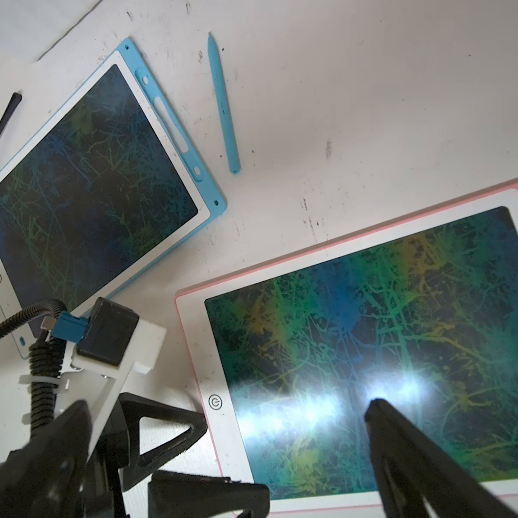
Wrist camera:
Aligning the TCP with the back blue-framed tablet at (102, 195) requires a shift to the left.
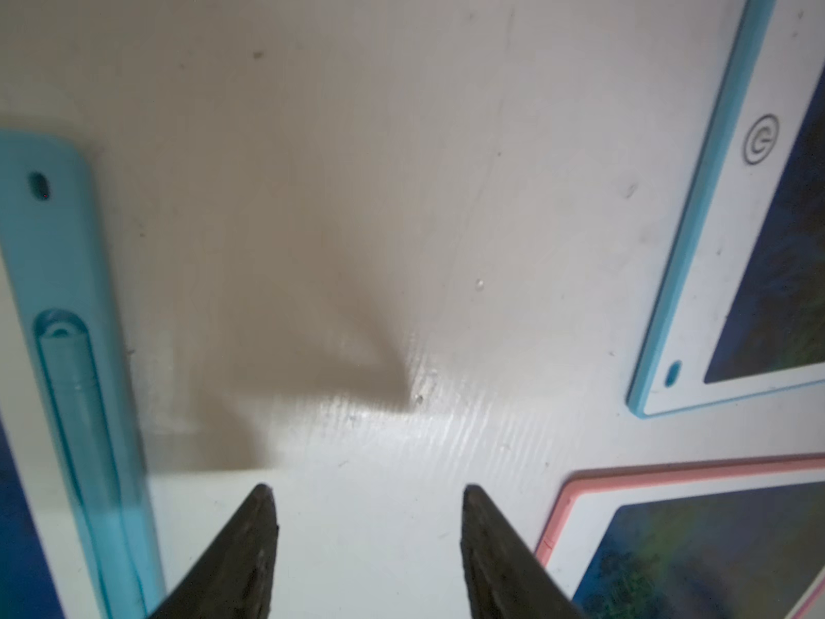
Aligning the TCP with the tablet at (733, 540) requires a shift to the right.
